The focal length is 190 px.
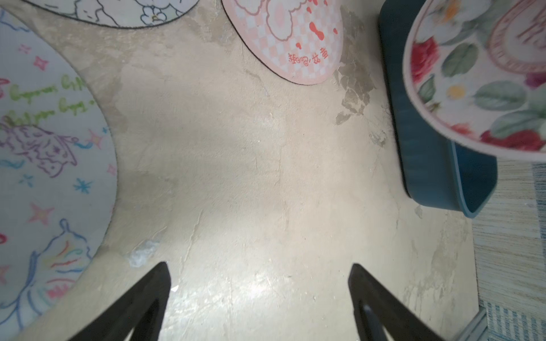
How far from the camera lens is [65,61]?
0.11 metres

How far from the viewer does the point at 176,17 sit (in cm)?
14.4

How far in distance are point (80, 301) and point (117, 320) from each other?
77mm

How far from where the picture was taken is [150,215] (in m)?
0.13

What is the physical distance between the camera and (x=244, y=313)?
0.16 meters

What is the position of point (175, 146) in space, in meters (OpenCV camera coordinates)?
(-0.065, -0.014, 0.140)

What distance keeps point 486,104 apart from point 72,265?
30.6 cm

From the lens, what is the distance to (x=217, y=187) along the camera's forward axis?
15.4 centimetres

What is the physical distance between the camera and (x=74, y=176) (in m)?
0.11

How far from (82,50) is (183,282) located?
155mm

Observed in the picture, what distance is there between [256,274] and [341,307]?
12.6 centimetres

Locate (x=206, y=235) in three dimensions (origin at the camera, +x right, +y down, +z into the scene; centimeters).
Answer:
(-4.4, 5.0, 14.7)

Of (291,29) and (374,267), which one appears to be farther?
(374,267)

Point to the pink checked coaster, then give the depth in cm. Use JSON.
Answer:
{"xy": [283, 39], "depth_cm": 19.8}

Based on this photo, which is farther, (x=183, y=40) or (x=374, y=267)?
(x=374, y=267)

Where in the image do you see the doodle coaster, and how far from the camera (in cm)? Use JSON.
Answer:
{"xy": [44, 162], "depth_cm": 10.5}

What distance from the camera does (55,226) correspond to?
0.10 meters

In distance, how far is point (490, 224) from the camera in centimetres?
50.0

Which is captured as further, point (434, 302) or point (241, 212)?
point (434, 302)
